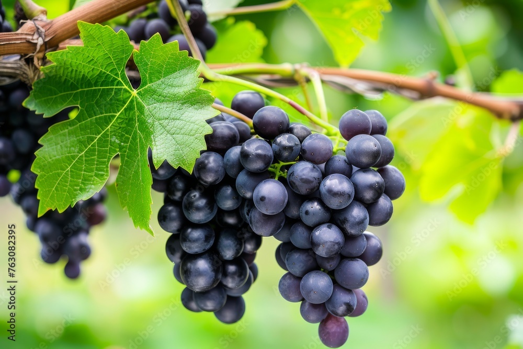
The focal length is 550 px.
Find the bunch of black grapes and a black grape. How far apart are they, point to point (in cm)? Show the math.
Bunch of black grapes: pixel (211, 225), depth ≈ 27.4 cm
Black grape: pixel (201, 271), depth ≈ 26.2 cm
Offset in the image plane ≈ 2.1 cm
Depth offset = 27.4 - 26.2 = 1.2 cm
Total distance = sqrt(offset in the image plane^2 + depth offset^2) = sqrt(2.1^2 + 1.2^2) = 2.4 cm
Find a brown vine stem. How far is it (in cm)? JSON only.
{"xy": [233, 113], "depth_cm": 27.6}
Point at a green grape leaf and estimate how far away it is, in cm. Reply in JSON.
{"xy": [117, 119], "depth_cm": 26.8}
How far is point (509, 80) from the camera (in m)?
0.500
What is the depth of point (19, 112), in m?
0.320
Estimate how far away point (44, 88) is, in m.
0.260
